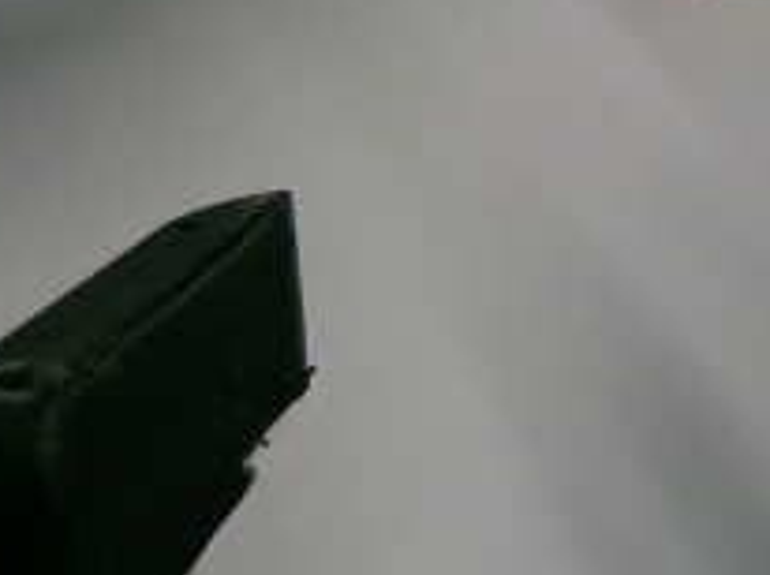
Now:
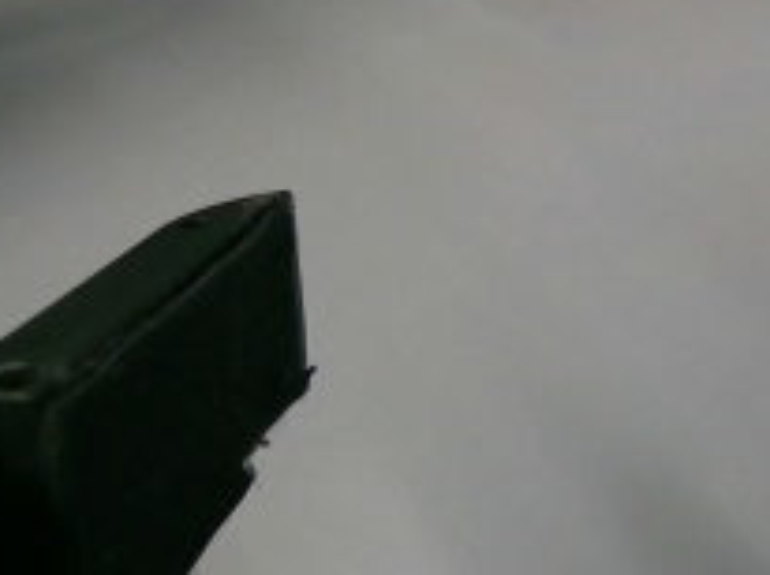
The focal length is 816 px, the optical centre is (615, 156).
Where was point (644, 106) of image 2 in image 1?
[756, 152]
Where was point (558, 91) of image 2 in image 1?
[661, 120]
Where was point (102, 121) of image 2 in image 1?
[182, 95]
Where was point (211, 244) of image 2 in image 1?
on the gripper
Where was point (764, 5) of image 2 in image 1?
out of view
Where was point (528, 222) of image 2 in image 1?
[620, 283]
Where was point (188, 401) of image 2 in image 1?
on the gripper
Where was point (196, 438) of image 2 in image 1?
on the gripper
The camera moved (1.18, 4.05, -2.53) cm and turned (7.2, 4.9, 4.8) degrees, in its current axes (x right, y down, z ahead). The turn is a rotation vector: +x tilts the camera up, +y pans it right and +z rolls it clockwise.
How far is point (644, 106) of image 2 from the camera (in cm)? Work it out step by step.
Same point in image 1: (756, 152)
Lens distortion: small
Corrected for the turn = (756, 152) rotated by (-7.2, -4.9, -4.8) degrees = (689, 246)
Disparity in y = 246 - 106 = 140 px
Pixels from centre = 246 - 156 = 90 px
Depth = (focal length * move down - pixels from centre * move ahead) / disparity = (816 * 4.05 - 90 * (-2.53)) / 140 = (3304.8 - (-227.7)) / 140 = 3532.5 / 140 = 25.2 cm
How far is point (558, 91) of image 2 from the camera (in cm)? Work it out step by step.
Same point in image 1: (661, 120)
Lens distortion: small
Corrected for the turn = (661, 120) rotated by (-7.2, -4.9, -4.8) degrees = (592, 222)
Disparity in y = 222 - 91 = 131 px
Pixels from centre = 222 - 156 = 66 px
Depth = (focal length * move down - pixels from centre * move ahead) / disparity = (816 * 4.05 - 66 * (-2.53)) / 131 = (3304.8 - (-166.98)) / 131 = 3471.78 / 131 = 26.5 cm
